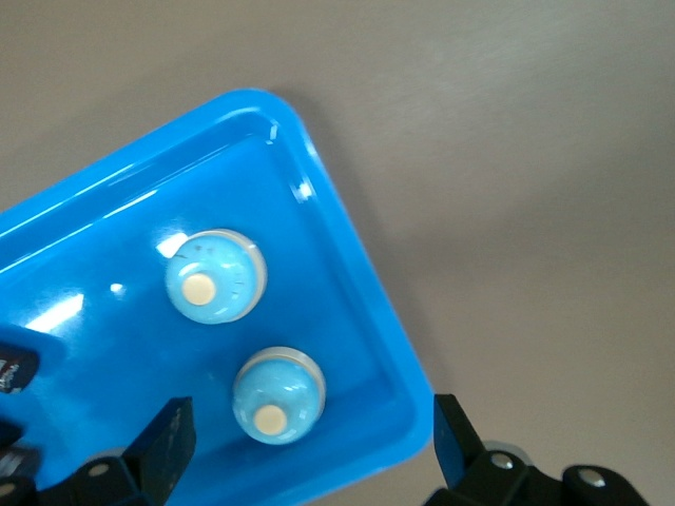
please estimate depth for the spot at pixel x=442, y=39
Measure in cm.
The depth is 26.2 centimetres.
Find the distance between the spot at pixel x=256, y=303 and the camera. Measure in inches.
The camera is 11.1 inches from the spot at pixel x=256, y=303.
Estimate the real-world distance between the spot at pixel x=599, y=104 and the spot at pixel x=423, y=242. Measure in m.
About 0.146 metres, straight-line.
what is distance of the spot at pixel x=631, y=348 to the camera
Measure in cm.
Maybe 29.0 centimetres.
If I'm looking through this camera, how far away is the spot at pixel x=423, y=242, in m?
Approximately 0.282 metres.
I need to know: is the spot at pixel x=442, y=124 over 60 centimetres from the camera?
Nope.
